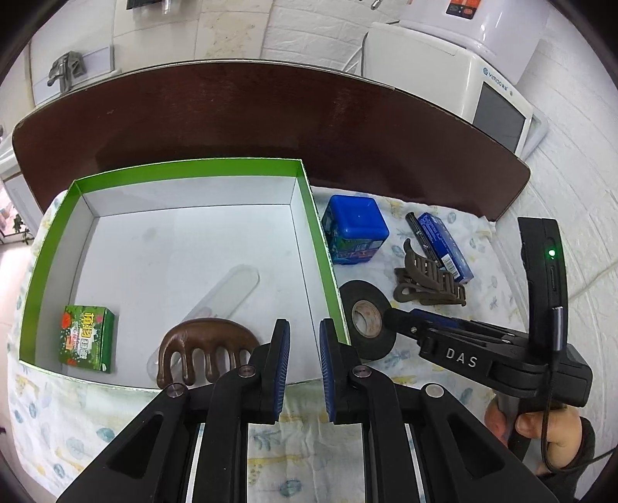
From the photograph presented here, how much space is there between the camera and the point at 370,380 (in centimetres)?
7.2

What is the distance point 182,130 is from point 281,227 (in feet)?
0.507

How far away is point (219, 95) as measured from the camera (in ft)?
0.546

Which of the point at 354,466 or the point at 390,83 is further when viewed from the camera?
the point at 390,83

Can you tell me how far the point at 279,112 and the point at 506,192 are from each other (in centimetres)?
41.3

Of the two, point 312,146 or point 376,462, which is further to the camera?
point 312,146

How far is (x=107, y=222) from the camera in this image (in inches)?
8.49

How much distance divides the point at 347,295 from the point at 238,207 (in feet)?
0.536

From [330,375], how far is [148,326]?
0.601ft

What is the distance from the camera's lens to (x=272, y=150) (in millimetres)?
230

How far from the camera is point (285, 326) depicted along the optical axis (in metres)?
0.110

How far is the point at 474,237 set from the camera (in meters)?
0.350

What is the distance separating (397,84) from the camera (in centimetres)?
35.4

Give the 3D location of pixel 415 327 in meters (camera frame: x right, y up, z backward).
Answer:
(0.082, -0.047, -0.163)

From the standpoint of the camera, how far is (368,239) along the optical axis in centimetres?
22.4

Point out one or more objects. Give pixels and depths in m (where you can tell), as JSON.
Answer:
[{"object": "green-rimmed white cardboard box", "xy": [315, 232], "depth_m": 0.198}, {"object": "small green printed carton", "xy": [87, 339]}, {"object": "dark brown wooden wide-tooth comb", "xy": [205, 348], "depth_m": 0.163}, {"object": "clear flat plastic case", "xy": [228, 290]}]

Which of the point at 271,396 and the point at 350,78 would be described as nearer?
the point at 271,396

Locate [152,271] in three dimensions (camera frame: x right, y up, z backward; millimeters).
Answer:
(-157, -7, -204)
